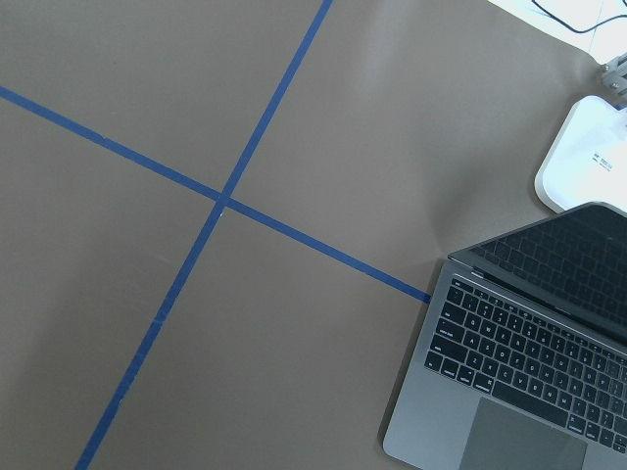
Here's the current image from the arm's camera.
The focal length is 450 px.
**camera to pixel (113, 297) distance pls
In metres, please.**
0.435 m

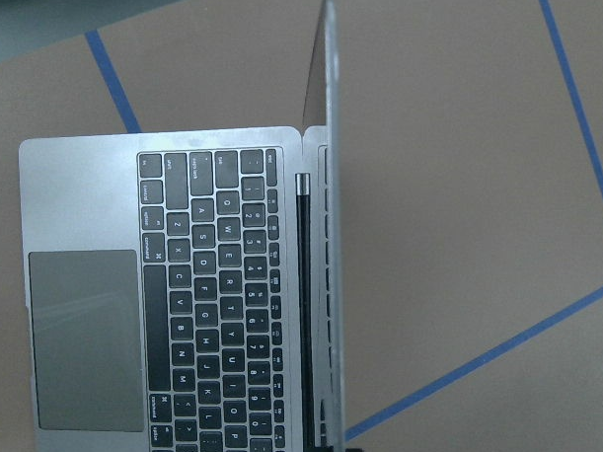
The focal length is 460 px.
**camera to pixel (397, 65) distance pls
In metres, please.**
0.422 m

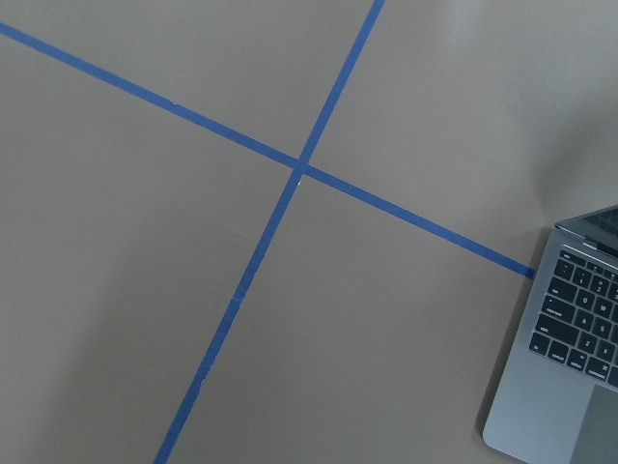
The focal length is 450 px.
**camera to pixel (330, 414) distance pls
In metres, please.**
0.400 m

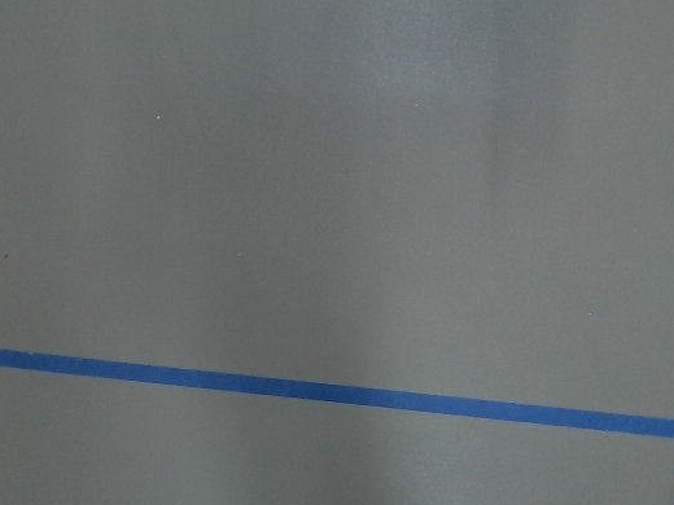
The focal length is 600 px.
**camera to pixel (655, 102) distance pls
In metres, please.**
0.296 m

